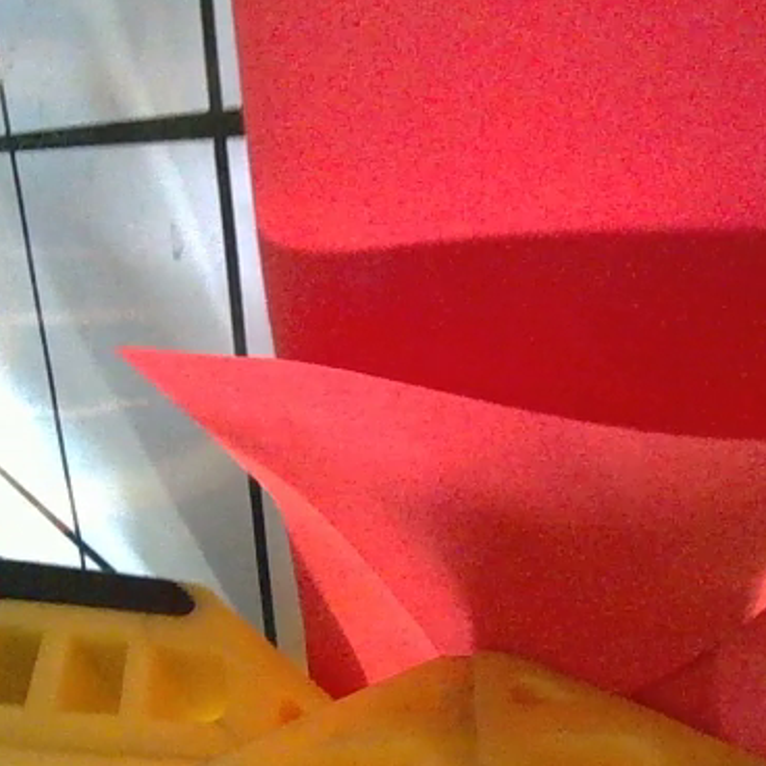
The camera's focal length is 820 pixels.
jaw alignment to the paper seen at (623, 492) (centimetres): 1 right, then 3 up
